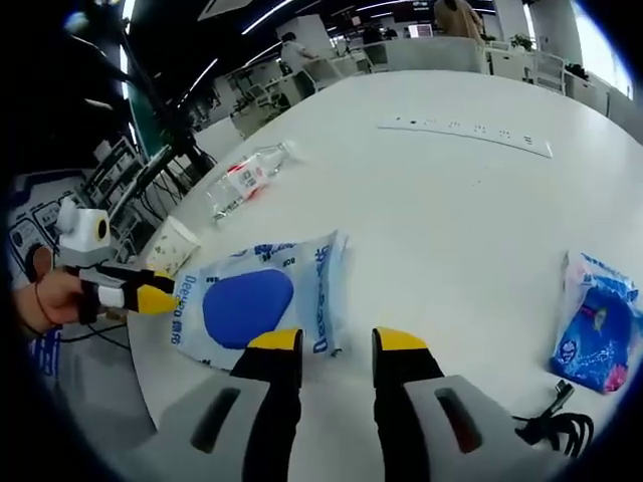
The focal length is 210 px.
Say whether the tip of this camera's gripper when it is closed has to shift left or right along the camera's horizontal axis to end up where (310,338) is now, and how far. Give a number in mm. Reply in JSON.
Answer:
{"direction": "left", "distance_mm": 26}

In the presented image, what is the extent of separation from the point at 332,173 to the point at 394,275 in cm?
17.0

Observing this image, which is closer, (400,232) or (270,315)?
(270,315)

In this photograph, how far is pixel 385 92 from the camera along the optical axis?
0.466m

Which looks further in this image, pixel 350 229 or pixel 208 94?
pixel 208 94

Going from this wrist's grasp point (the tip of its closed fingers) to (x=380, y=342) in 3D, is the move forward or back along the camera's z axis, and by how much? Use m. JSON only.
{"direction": "back", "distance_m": 0.038}

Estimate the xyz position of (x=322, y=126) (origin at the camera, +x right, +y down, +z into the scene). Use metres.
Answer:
(-0.024, -0.235, 0.416)

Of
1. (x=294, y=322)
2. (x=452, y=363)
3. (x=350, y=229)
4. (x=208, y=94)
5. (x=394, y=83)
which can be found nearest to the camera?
(x=452, y=363)

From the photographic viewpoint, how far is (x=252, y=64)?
364.9cm

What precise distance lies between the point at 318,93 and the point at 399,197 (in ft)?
2.415

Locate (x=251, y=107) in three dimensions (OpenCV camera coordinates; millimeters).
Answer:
(-1889, -2945, 4032)

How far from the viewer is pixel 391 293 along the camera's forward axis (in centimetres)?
14.7

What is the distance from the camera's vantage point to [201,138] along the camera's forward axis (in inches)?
60.54

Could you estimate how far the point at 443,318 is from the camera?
0.396 feet

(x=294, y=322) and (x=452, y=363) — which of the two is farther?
(x=294, y=322)

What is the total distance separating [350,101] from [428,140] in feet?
1.092

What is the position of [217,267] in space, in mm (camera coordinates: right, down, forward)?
(-135, 39, 220)

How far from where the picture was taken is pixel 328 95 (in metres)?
0.627

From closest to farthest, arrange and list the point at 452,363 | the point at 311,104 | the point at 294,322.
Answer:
1. the point at 452,363
2. the point at 294,322
3. the point at 311,104

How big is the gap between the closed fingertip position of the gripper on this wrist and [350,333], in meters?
0.019

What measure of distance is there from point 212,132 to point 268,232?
6.380ft

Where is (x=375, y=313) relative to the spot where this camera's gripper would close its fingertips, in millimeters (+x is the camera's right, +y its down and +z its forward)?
(19, 1, 14)

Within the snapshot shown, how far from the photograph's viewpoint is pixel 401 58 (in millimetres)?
681

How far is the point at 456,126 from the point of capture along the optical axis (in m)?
0.261

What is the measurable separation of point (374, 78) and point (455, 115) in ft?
1.760

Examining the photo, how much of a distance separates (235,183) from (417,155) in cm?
25.0

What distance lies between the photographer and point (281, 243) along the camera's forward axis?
8.24 inches
